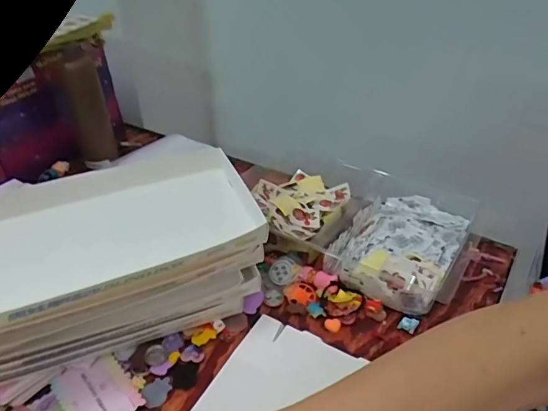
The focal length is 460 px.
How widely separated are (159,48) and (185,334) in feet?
3.491

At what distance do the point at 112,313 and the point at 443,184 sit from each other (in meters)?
0.887

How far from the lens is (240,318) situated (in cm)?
51.4

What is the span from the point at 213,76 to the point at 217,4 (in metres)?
0.211

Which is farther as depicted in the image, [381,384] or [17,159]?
[17,159]

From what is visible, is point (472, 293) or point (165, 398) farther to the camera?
point (472, 293)

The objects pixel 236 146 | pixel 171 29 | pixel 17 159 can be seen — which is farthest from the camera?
pixel 236 146

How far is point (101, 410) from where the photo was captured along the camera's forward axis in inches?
16.62

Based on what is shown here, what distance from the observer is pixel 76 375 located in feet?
1.492

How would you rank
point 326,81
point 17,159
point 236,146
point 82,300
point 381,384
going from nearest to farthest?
1. point 381,384
2. point 82,300
3. point 17,159
4. point 326,81
5. point 236,146

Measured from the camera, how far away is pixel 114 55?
3.395ft

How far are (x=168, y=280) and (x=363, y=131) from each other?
0.700m

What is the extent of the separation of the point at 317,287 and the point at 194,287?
16.0 centimetres

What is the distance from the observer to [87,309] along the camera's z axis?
39.6 centimetres

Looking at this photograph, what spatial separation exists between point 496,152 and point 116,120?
0.739 meters

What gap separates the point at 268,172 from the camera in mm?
767

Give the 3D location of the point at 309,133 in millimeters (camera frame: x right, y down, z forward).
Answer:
(88, -180, 1144)

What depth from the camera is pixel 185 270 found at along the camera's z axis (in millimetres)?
428

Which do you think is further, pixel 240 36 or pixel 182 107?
pixel 182 107

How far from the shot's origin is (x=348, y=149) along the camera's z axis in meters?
1.107

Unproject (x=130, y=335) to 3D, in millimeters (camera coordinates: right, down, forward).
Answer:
(-140, 127, 444)

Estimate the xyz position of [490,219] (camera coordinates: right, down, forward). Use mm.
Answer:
(537, 35, 1132)

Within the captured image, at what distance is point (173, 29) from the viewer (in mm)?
1271
